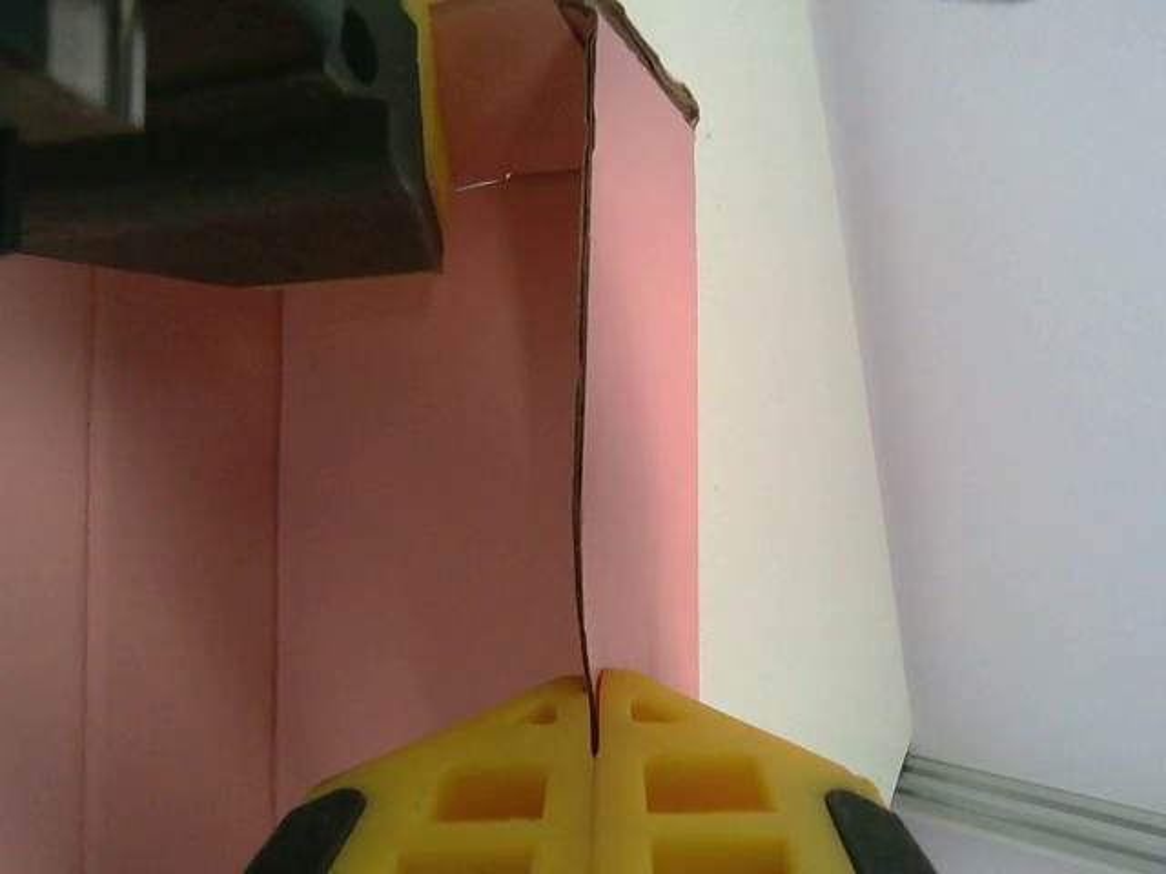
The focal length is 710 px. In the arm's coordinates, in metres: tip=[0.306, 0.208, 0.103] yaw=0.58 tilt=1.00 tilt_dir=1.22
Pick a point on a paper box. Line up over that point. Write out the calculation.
Paper box: at (297, 510)
Spot straight below the gripper: (241, 619)
Offset right in the image ≈ 0.009 m
Offset up in the image ≈ 0.023 m
Image right, in the arm's axes = (cos(yaw), sin(yaw)) = (cos(0.58), sin(0.58)) = (0.836, 0.548)
Image up, in the arm's axes = (-sin(yaw), cos(yaw)) = (-0.548, 0.836)
Move = offset right · image right + offset up · image up = 0.009 · (0.836, 0.548) + 0.023 · (-0.548, 0.836) = (-0.005, 0.024) m
Goal = tip + move = (0.306, 0.208) + (-0.005, 0.024) = (0.301, 0.232) m
Distance to move = √((-0.005)² + 0.024²) = 0.025 m
Already lined up (within 0.02 m)? 0.025 ≥ 0.02, so no
